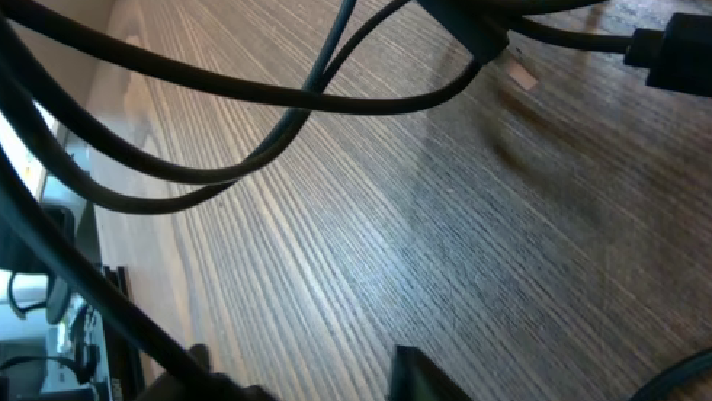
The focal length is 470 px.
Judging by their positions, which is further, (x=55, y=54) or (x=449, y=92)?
(x=55, y=54)

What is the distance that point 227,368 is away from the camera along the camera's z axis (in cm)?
26.2

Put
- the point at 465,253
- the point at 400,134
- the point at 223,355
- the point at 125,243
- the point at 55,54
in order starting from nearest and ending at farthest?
the point at 465,253 → the point at 400,134 → the point at 223,355 → the point at 125,243 → the point at 55,54

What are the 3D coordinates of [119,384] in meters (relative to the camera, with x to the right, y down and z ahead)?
(-0.181, 0.142, 0.345)

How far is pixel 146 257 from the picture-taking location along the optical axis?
0.39 metres

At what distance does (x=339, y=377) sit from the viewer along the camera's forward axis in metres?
0.19

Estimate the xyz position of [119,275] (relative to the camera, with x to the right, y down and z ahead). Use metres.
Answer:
(-0.228, 0.072, 0.432)

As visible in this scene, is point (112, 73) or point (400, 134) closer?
point (400, 134)

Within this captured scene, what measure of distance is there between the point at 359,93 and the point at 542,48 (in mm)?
81

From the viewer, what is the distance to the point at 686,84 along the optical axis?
0.11m

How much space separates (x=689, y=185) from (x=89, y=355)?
1.366 ft

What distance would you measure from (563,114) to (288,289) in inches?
5.68

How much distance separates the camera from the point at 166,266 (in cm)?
35.2

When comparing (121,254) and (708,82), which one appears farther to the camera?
(121,254)

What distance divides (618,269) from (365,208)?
95 millimetres

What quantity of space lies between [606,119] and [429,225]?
0.209 ft

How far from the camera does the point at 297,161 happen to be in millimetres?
237

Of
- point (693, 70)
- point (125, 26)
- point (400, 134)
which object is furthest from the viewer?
point (125, 26)

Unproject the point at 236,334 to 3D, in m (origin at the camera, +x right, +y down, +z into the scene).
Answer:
(-0.068, 0.076, 0.260)

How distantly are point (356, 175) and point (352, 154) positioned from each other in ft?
0.03

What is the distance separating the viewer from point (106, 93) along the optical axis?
59.2 centimetres

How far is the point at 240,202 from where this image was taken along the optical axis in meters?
0.28

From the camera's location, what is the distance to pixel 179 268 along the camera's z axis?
33.4cm
